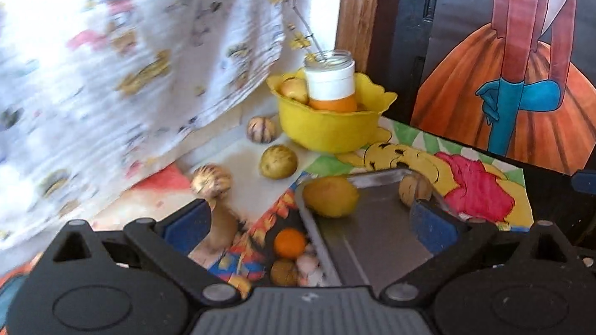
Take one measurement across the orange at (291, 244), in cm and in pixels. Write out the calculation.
True size ≈ 3.4 cm
Opposite edges: (276, 237), (304, 251)
Apparent size = √((304 − 276)² + (251 − 237)²) = 31 px
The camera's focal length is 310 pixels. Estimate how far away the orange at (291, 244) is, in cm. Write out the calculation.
Depth = focal length × true size ÷ apparent size = 310 × 3.4 ÷ 31 = 34.0 cm
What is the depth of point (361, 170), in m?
0.506
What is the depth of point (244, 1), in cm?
41.1
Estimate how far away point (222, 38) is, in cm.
40.7
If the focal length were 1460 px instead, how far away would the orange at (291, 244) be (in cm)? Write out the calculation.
Depth = focal length × true size ÷ apparent size = 1460 × 3.4 ÷ 31 = 160.1 cm
